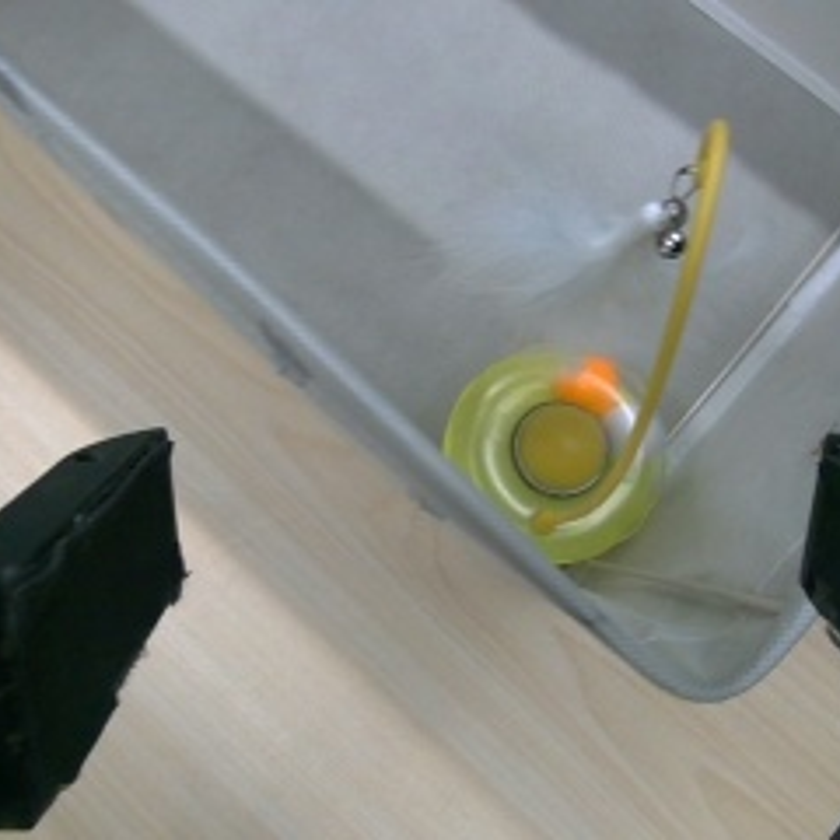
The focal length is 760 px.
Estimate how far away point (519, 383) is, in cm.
30.5
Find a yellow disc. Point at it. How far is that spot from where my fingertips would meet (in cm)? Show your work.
Where the fingertips would meet: pixel (481, 478), depth ≈ 11.2 cm
Yellow disc: pixel (561, 446), depth ≈ 30.3 cm
Forward = object depth − fingertip depth = 30.3 − 11.2 = 19.1 cm
Right of the fingertips ≈ 4.7 cm
Down from the fingertips ≈ 0.1 cm
Straight-line distance = √(forward² + right² + down²) = √(19.1² + 4.7² + 0.1²) = 19.7 cm
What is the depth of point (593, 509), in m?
0.29
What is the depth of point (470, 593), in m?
0.34
